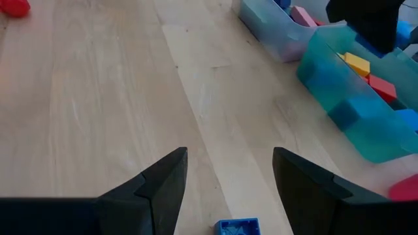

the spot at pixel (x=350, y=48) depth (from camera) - 34.2 cm.
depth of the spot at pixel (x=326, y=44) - 26.3 cm.
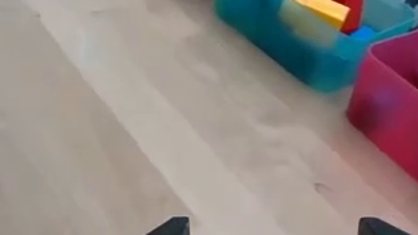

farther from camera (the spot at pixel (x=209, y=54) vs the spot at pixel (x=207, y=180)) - The spot at pixel (x=209, y=54).
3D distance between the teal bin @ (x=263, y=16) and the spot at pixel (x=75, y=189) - 24.6 cm.
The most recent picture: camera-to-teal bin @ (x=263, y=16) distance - 42.2 cm.
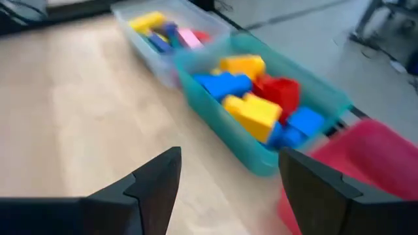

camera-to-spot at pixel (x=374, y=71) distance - 174.1 cm.
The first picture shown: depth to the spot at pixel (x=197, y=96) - 25.7 cm.
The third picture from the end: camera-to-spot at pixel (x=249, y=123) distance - 25.2 cm.
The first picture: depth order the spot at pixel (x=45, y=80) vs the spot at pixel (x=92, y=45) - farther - The spot at pixel (x=92, y=45).
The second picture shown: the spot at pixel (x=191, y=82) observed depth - 37.8 cm.
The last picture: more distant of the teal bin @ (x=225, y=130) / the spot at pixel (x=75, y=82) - The spot at pixel (x=75, y=82).
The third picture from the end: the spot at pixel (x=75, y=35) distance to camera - 27.4 cm.
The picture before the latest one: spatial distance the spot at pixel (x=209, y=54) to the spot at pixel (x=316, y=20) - 10.3 cm.
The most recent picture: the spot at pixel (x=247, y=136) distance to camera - 20.2 cm.
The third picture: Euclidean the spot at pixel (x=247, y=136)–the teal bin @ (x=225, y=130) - 4.5 cm.
